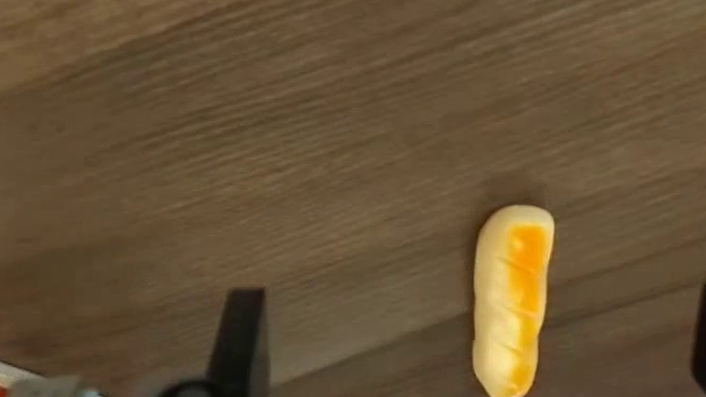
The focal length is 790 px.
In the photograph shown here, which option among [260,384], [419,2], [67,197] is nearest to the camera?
[260,384]

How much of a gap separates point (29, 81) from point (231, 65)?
0.288 feet

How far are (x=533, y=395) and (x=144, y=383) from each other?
199mm

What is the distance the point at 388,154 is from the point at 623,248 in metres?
0.120

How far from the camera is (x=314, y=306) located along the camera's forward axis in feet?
1.256

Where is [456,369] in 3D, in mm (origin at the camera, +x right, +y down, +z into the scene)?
(52, 87, 397)

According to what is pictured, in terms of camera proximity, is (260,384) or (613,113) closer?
(260,384)

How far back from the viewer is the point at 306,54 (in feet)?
1.114

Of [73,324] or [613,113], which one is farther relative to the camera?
[73,324]

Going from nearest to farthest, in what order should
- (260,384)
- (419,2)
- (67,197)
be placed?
(260,384) → (419,2) → (67,197)

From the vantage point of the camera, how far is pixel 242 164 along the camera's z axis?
35.6 cm

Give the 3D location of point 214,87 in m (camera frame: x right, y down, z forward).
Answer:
(-0.060, -0.048, 0.345)

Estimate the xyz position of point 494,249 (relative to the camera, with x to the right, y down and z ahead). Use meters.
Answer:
(0.064, 0.023, 0.357)

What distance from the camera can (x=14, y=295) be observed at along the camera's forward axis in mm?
381

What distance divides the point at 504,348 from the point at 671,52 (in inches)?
5.92

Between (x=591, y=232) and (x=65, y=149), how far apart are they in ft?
0.794

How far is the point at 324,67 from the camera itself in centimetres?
34.2

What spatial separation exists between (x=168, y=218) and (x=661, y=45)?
0.229 m

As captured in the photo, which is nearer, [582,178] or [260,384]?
[260,384]

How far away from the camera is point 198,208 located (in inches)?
14.33

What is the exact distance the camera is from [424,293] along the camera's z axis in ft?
1.247

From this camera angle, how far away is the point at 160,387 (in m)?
0.400

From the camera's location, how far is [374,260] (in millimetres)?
374
